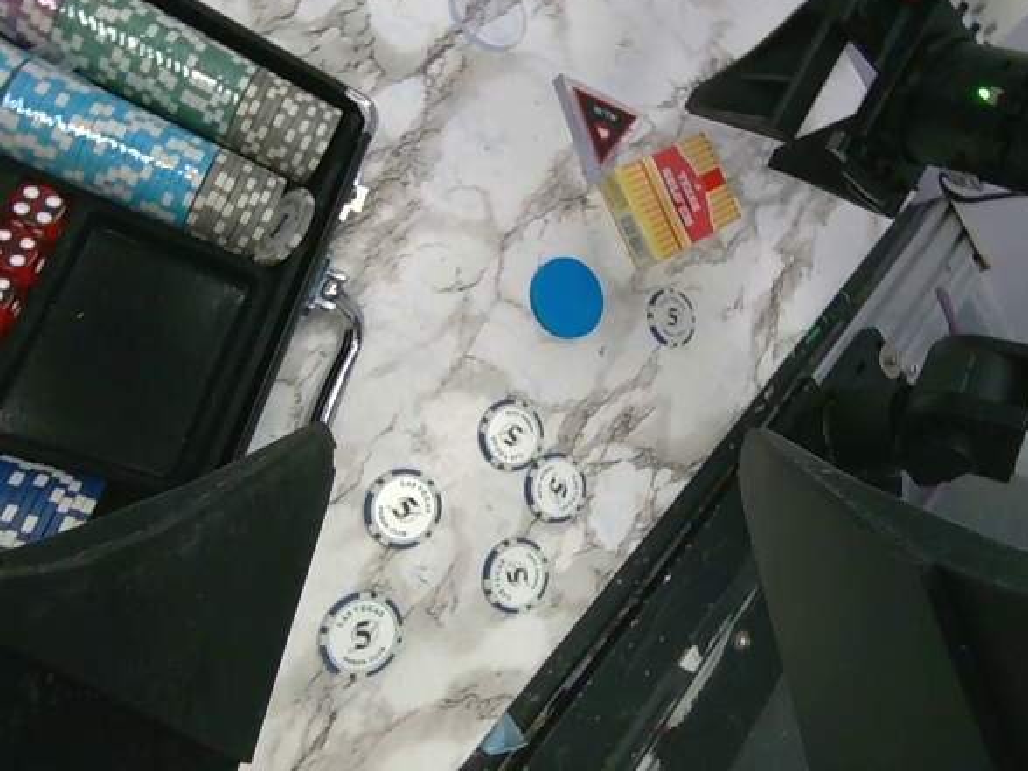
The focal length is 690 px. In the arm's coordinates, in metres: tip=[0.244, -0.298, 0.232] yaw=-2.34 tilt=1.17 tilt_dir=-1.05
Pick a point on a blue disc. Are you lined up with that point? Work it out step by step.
Blue disc: pixel (565, 291)
Spot straight below the gripper: (311, 479)
Error right in the image: about 0.140 m
Error up in the image: about 0.115 m
Image right, in the arm's axes = (cos(yaw), sin(yaw)) = (cos(-2.34), sin(-2.34)) = (-0.696, -0.718)
Image up, in the arm's axes = (-sin(yaw), cos(yaw)) = (0.718, -0.696)
Move = error right * image right + error up * image up = 0.140 * (-0.696, -0.718) + 0.115 * (0.718, -0.696) = (-0.015, -0.181) m
Target = tip + move = (0.244, -0.298) + (-0.015, -0.181) = (0.229, -0.479) m
Length of the move = sqrt((-0.015)^2 + (-0.181)^2) = 0.182 m
Lined up (within 0.02 m)? 0.182 >= 0.02, so no
